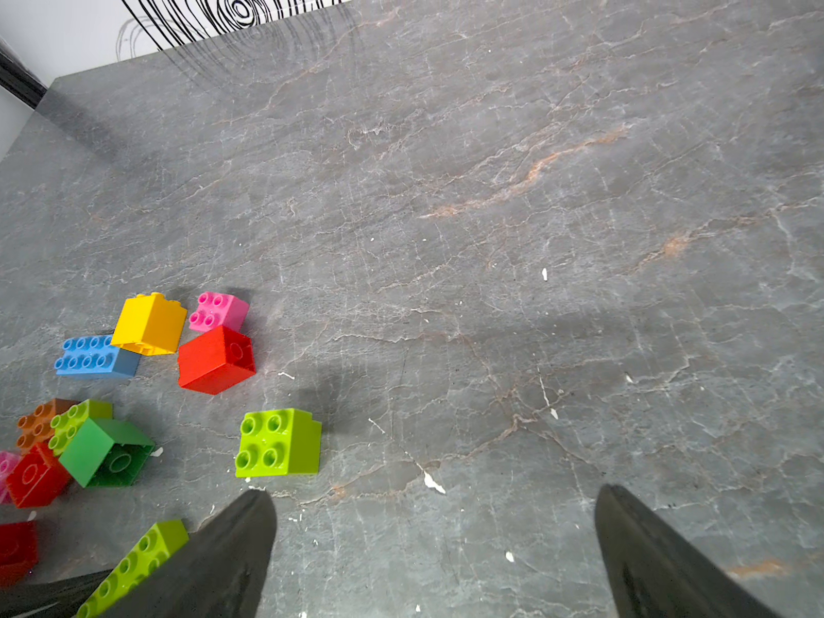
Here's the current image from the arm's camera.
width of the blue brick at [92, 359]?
around 1.3 inches
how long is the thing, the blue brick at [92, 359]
around 2.7 inches
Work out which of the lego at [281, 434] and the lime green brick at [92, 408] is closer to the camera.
the lego
